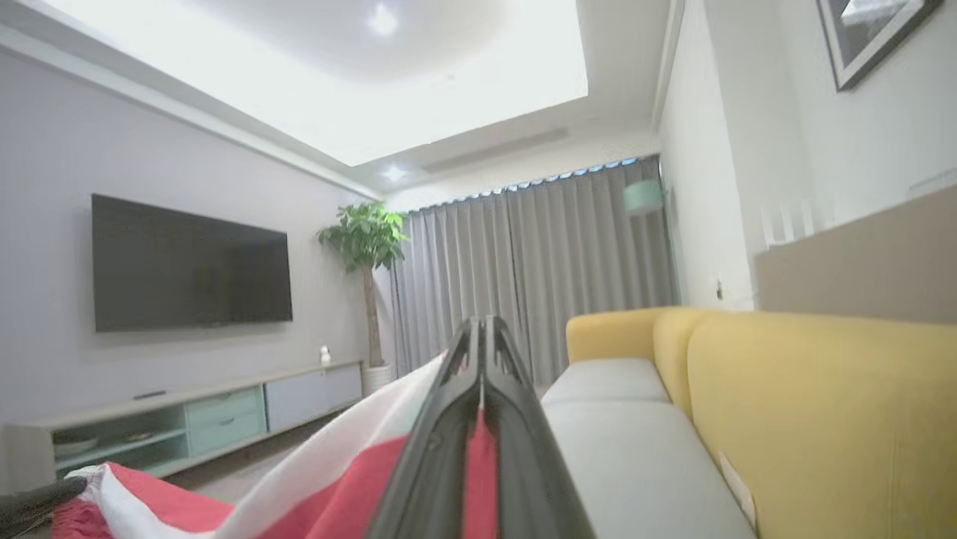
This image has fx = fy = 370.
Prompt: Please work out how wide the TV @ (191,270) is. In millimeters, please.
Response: 713 mm

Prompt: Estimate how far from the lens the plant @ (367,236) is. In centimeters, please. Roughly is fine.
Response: 354 cm

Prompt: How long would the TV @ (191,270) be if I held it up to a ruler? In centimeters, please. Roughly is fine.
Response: 120 cm

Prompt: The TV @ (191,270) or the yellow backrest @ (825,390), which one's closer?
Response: the yellow backrest

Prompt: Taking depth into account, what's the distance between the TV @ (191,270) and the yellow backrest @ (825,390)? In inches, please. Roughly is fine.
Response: 115 in

